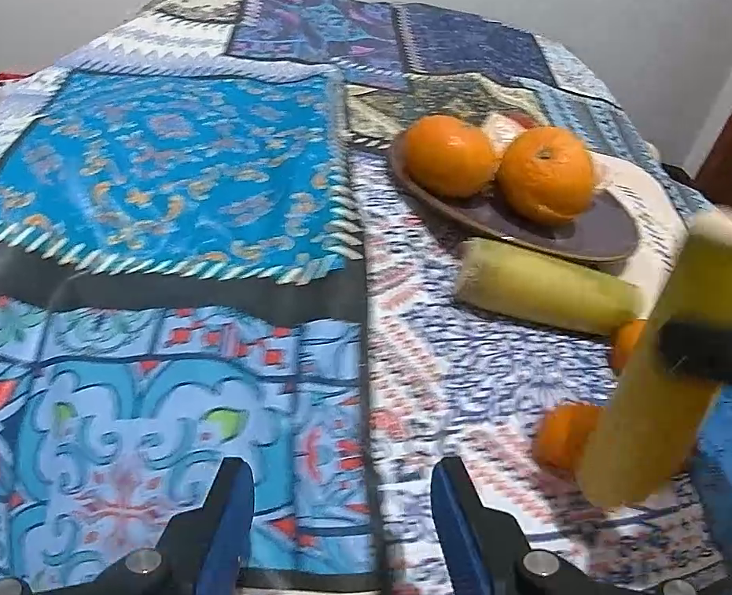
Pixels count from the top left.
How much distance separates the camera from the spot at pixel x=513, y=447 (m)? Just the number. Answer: 0.199
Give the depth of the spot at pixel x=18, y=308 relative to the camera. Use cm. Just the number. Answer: 19.3
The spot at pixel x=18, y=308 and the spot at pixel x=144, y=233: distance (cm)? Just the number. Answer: 8.0
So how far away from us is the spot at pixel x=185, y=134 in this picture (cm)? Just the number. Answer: 29.6
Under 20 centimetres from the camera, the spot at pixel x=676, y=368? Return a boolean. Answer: True
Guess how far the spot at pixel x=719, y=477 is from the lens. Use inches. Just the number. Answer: 8.0
